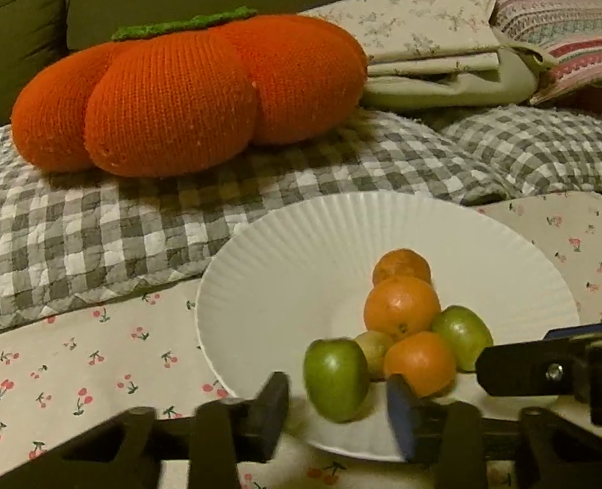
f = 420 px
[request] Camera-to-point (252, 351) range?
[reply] Roughly 20.1 centimeters.
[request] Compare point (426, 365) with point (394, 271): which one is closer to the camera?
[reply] Point (426, 365) is the nearer one.
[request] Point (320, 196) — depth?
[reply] Estimated at 32.0 centimeters.
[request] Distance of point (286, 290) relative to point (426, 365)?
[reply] It's about 10.5 centimeters.
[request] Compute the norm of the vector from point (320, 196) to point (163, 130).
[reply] Just about 12.8 centimeters.
